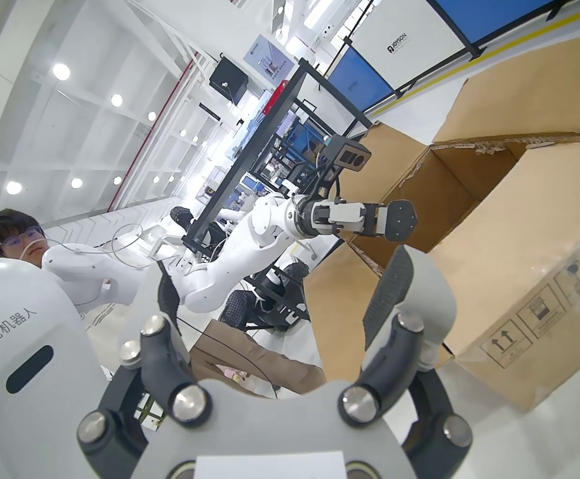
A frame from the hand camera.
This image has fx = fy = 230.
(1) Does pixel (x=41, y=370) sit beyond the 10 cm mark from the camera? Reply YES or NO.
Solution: YES
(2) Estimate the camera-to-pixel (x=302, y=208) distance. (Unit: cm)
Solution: About 36.9 cm
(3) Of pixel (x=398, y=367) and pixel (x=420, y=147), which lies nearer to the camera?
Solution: Pixel (x=398, y=367)
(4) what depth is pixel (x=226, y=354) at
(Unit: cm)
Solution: About 93.4 cm
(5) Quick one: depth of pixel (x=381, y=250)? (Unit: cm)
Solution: About 46.1 cm
